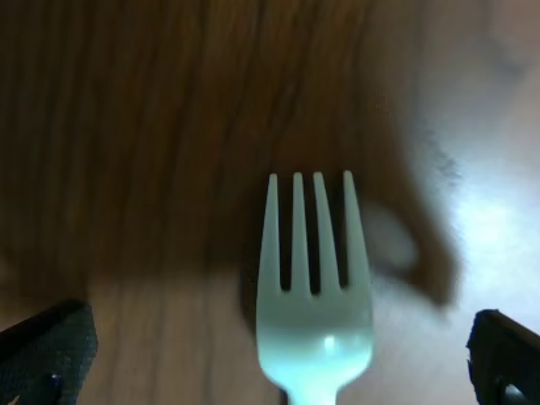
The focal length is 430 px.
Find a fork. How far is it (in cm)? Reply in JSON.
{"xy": [313, 328], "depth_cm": 8.8}
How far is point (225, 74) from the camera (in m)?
0.081
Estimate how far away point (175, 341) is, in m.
0.105
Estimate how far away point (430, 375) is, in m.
0.112
